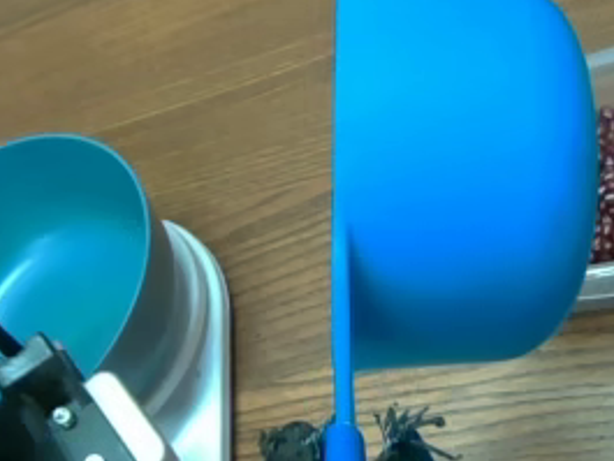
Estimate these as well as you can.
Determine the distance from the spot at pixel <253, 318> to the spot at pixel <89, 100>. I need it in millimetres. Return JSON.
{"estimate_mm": 243}
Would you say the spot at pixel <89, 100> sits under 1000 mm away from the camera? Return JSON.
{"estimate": true}
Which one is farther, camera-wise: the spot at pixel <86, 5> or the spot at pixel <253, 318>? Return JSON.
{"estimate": "spot at pixel <86, 5>"}
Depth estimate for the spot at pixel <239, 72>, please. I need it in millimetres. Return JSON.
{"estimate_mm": 532}
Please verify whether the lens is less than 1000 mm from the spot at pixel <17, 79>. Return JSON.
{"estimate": true}
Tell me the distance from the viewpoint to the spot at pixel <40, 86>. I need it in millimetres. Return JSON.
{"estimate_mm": 600}
